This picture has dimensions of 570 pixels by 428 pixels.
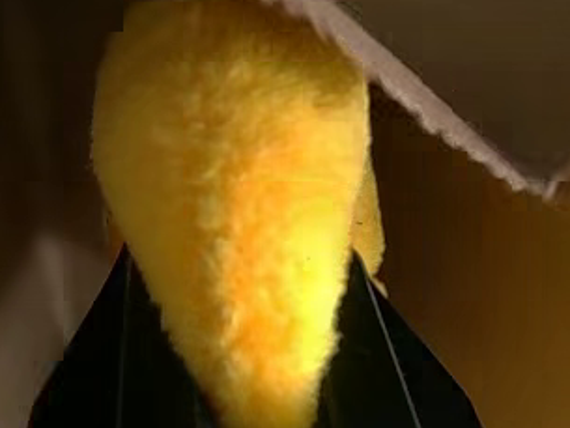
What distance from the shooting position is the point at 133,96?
0.196ft

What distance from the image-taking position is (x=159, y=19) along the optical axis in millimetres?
60

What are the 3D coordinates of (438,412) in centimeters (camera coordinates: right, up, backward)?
(1.2, -1.6, -6.3)

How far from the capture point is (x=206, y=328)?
0.064m

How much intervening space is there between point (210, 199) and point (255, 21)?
15 millimetres

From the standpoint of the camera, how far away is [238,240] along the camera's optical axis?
0.061 m

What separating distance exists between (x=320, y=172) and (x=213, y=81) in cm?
1.1

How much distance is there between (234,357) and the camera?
0.206 ft

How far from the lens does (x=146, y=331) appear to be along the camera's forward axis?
0.210 feet

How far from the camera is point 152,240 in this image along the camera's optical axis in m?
0.064

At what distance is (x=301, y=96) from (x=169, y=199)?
14 mm

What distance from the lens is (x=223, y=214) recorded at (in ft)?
0.193

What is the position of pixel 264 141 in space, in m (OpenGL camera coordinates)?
(-0.002, 0.006, -0.057)

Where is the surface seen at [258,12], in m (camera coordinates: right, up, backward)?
(-0.002, 0.017, -0.061)

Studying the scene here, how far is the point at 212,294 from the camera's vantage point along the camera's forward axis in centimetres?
6.4
